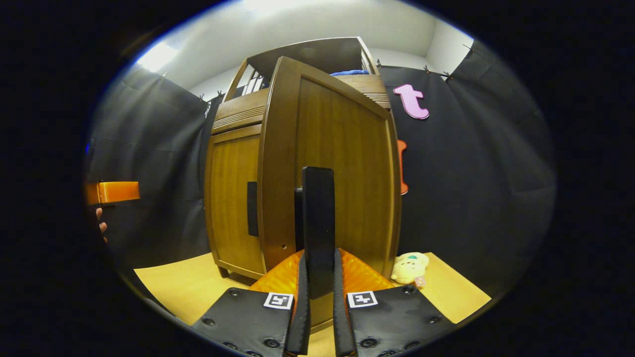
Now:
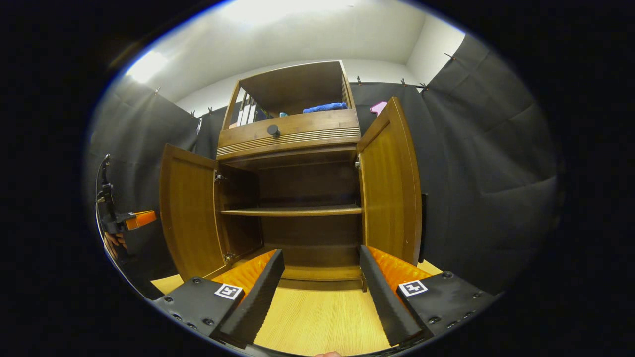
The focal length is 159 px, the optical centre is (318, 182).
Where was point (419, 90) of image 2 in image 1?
[444, 78]
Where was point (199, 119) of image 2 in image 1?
[208, 103]
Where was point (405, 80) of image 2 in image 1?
[428, 67]
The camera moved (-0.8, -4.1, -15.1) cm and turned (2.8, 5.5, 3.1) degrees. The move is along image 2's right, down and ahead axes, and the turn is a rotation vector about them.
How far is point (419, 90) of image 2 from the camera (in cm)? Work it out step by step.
Match in image 1: (444, 78)
Lens distortion: too large to triangulate
Depth by eye ~ 99.5 cm
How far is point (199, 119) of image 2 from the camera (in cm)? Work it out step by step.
Match in image 1: (208, 103)
Lens distortion: too large to triangulate
Depth by eye ~ 122.3 cm
